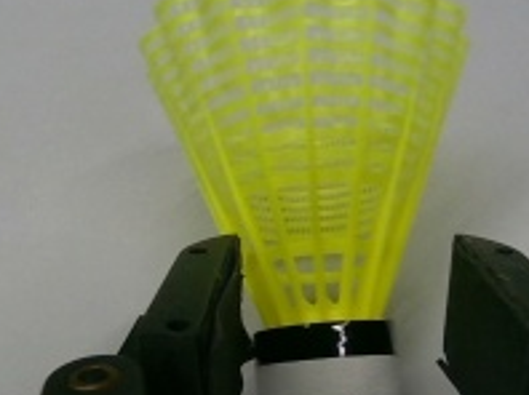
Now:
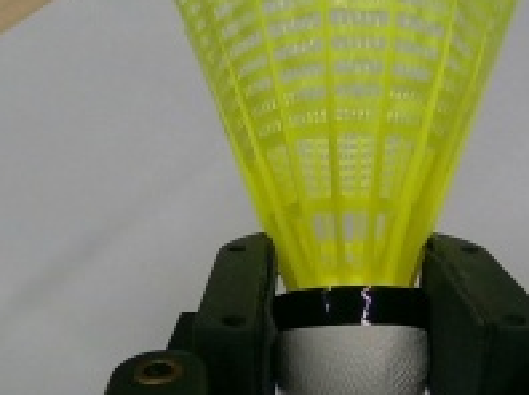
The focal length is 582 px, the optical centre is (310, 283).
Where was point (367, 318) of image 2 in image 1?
moved
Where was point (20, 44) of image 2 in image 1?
out of view
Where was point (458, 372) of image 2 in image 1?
on the gripper
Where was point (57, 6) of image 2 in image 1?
out of view
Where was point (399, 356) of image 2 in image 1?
moved
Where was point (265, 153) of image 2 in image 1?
moved
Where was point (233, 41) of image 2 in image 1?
moved
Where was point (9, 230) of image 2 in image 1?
out of view
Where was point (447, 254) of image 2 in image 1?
on the gripper
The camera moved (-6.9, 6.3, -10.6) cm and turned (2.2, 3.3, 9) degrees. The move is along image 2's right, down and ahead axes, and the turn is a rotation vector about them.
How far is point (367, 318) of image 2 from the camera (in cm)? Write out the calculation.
In image 1: it moved, so can't triangulate
Depth: about 8.5 cm
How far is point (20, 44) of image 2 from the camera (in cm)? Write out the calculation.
In image 1: out of view, so can't triangulate
Depth: about 27.3 cm
